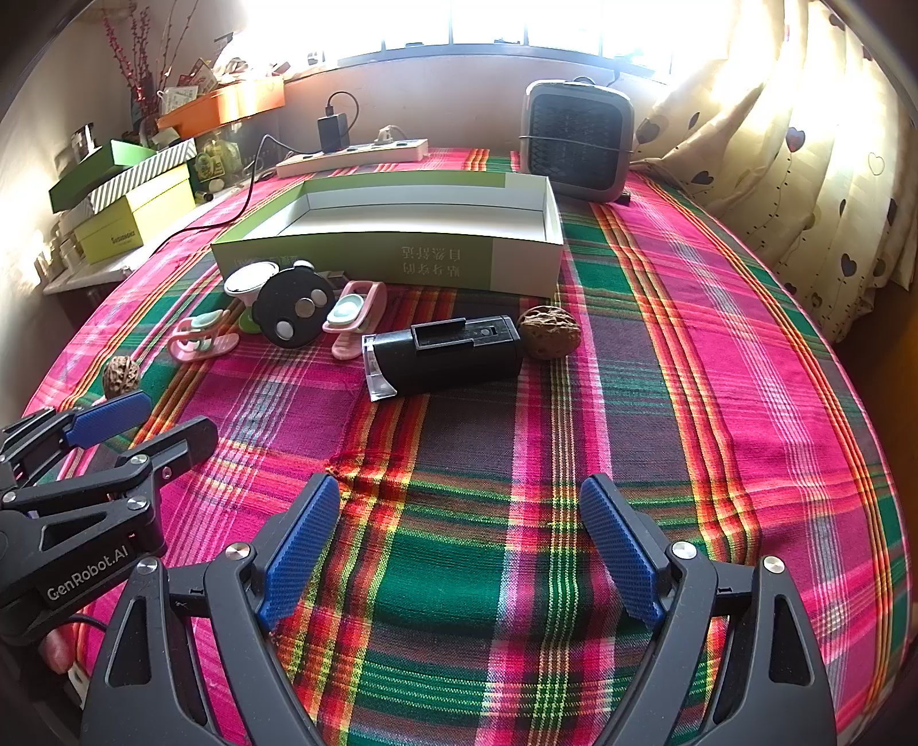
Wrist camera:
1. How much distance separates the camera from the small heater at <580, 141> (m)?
0.275 m
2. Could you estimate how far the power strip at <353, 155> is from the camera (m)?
0.446 m
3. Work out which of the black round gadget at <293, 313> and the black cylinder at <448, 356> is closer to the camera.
the black cylinder
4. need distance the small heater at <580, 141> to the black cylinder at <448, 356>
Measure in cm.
29.7 cm
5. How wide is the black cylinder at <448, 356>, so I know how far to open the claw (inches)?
1.1 in
